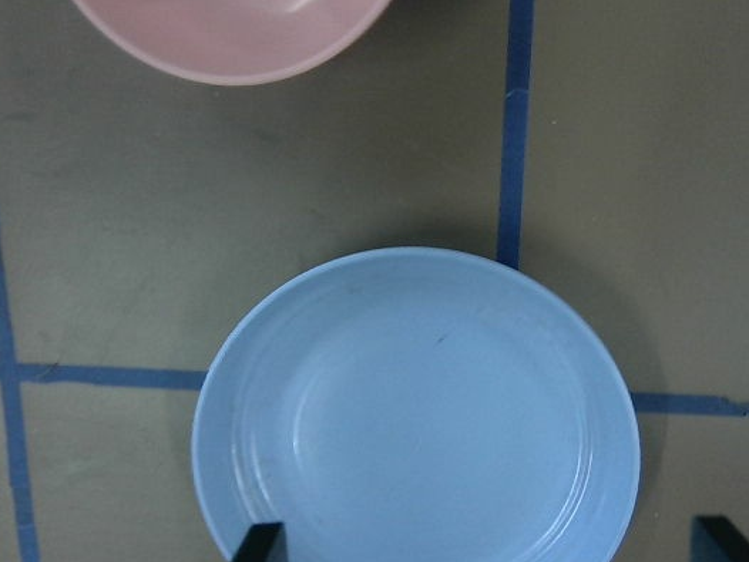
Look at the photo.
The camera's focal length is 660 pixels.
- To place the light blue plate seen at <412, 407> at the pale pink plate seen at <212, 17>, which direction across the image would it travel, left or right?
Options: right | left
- left
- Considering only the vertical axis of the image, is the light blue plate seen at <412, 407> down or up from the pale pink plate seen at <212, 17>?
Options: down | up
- down
